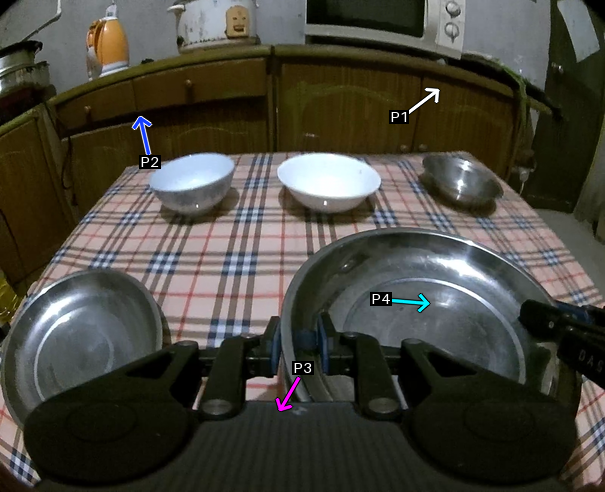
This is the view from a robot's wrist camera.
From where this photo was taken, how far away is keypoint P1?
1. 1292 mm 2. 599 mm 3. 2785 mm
2.

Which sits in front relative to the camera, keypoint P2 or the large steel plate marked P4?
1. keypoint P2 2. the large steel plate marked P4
2.

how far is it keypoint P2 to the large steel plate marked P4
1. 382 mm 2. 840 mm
2.

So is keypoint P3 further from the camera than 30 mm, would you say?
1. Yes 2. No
1.

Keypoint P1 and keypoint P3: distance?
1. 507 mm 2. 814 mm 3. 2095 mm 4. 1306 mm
2.

